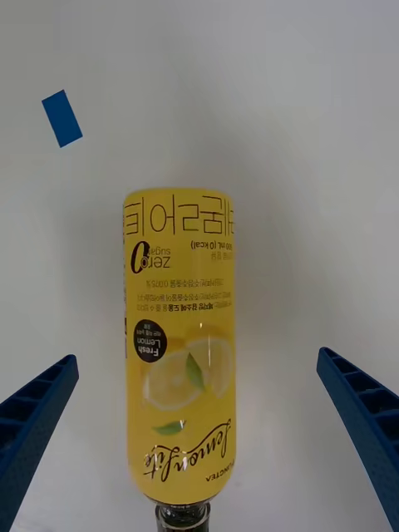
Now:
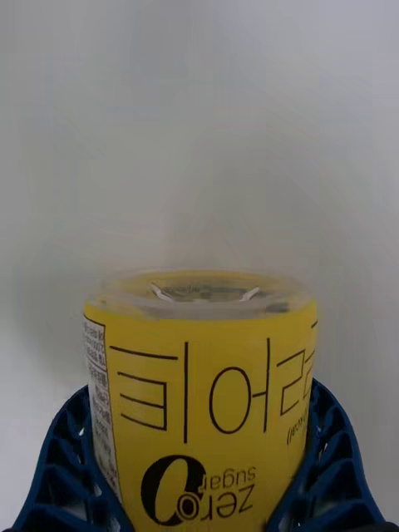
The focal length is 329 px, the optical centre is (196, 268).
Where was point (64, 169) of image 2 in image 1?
[146, 152]
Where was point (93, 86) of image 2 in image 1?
[166, 110]
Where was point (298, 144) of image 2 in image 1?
[272, 144]
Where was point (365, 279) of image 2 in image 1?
[308, 218]
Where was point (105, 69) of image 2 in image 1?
[173, 103]
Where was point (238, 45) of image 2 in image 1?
[243, 95]
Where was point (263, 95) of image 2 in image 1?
[254, 119]
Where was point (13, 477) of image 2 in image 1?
[88, 338]
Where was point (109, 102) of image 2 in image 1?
[174, 119]
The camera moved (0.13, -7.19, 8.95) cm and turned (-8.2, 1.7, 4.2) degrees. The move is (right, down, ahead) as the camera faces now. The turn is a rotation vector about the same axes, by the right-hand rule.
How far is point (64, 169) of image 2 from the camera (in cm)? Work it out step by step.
Match in image 1: (146, 152)
Lens distortion: small
Without the rotation = (146, 152) rotated by (8.2, -1.7, -4.2) degrees = (122, 100)
Shift in y = 100 - 169 = -69 px
Pixels from centre = 100 - 268 = -168 px
Depth = (focal length * move down - pixels from centre * move ahead) / shift = (329 * (-7.19) - (-168) * 8.95) / (-69) = (-2365.51 - (-1503.6)) / (-69) = -861.91 / (-69) = 12.5 cm
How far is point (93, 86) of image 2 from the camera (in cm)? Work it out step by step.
Match in image 1: (166, 110)
Lens distortion: small
Without the rotation = (166, 110) rotated by (8.2, -1.7, -4.2) degrees = (139, 50)
Shift in x = 139 - 93 = 46 px
Pixels from centre = 139 - 196 = -57 px
Depth = (focal length * move right - pixels from centre * move ahead) / shift = (329 * 0.13 - (-57) * 8.95) / 46 = (42.77 - (-510.15)) / 46 = 552.92 / 46 = 12.0 cm
